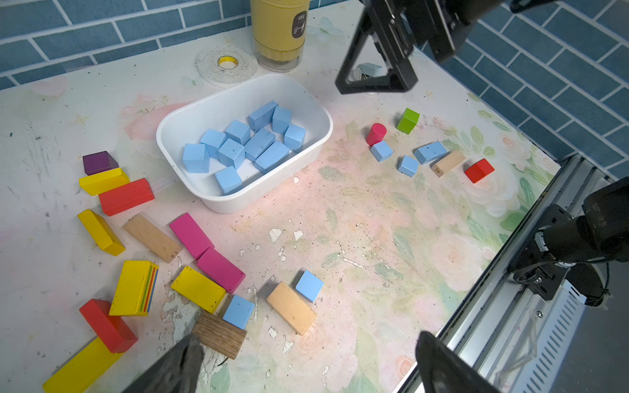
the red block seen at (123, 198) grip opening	32 mm.
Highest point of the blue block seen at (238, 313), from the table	17 mm.
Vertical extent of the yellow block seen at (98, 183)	23 mm.
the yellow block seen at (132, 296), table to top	27 mm.
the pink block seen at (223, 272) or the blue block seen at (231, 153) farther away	The blue block.
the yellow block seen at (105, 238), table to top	24 mm.
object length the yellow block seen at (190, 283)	61 mm.
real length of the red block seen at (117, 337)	66 mm.
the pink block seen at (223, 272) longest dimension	62 mm.
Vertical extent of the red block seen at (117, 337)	26 mm.
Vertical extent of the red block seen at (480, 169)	28 mm.
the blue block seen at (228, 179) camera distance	320 mm.
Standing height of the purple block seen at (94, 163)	25 mm.
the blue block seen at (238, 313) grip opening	29 mm.
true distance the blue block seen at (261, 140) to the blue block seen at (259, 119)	37 mm.
